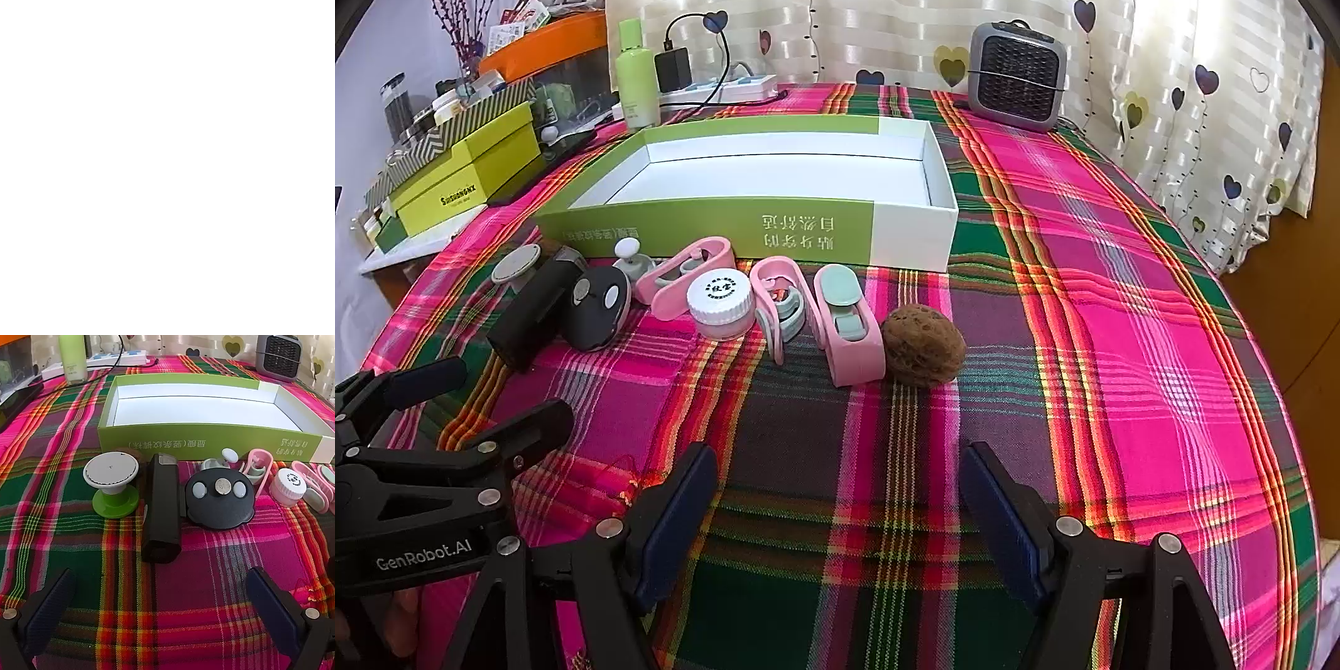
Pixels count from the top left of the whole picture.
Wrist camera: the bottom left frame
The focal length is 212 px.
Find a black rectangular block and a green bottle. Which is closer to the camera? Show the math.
Black rectangular block: pixel (162, 509), depth ≈ 11.1 cm
Green bottle: pixel (71, 347), depth ≈ 26.9 cm
Compare the depths: 11.1 < 26.9
Answer: black rectangular block
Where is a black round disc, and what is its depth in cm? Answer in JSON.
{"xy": [220, 496], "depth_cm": 12.7}
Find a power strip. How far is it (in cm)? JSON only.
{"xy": [113, 358], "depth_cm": 37.1}
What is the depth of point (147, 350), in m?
0.476
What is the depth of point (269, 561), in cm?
11.6
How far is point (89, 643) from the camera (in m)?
0.088
